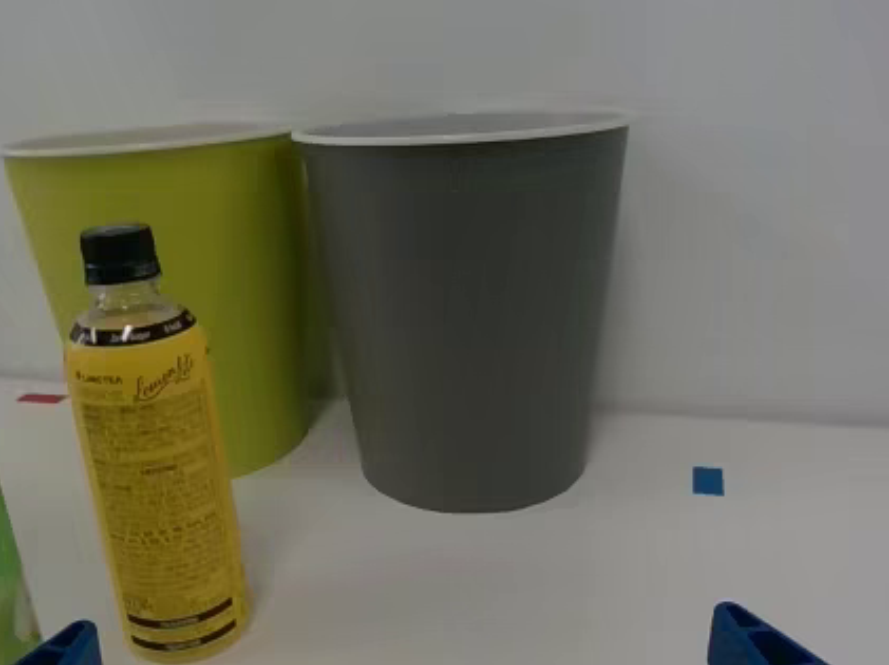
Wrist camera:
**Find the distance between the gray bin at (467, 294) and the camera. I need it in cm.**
45.2 cm from the camera.

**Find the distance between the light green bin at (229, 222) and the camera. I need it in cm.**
50.5 cm from the camera.

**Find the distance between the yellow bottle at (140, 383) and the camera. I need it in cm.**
34.6 cm from the camera.

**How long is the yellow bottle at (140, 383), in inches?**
8.1 in, roughly.

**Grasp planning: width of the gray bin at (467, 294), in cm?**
My estimate is 16.0 cm.

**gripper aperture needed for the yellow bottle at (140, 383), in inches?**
It measures about 2.3 in.

